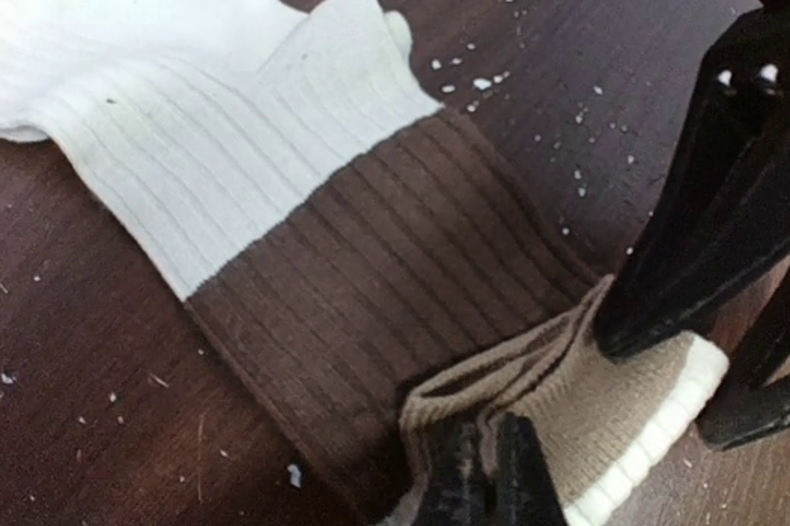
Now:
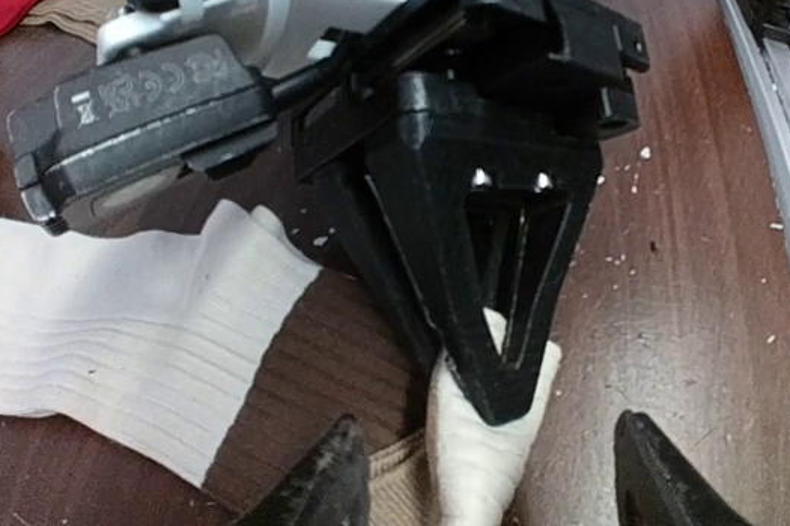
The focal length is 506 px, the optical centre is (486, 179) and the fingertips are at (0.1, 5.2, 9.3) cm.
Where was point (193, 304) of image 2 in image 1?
[273, 78]
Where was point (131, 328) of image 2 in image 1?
[185, 73]
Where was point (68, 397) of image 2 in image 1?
[68, 119]
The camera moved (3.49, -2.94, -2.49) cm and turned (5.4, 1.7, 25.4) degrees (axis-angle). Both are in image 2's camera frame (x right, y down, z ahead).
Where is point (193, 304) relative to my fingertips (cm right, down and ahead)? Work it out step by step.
Match in image 1: (273, 78)
Lens distortion: too large to triangulate
Depth by eye: about 14.6 cm
Right of the camera: about -9.8 cm
Down from the camera: about 4.2 cm
Offset = (right, down, depth) - fingertips = (-9.8, 4.2, 14.6) - (0.1, 5.2, 9.3) = (-9.9, -1.0, 5.3) cm
Is that point where the fingertips would close? no
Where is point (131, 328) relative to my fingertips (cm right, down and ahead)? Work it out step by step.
Match in image 1: (185, 73)
Lens distortion: too large to triangulate
Depth by eye: about 13.5 cm
Right of the camera: about -11.8 cm
Down from the camera: about 4.9 cm
Offset = (right, down, depth) - fingertips = (-11.8, 4.9, 13.5) - (0.1, 5.2, 9.3) = (-11.9, -0.3, 4.2) cm
Is that point where the fingertips would close? no
